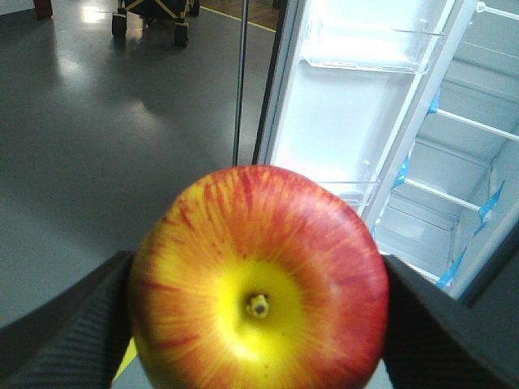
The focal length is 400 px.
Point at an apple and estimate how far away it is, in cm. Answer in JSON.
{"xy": [258, 291], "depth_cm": 9.6}
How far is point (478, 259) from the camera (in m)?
1.22
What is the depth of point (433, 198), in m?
1.67
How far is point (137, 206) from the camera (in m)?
1.94
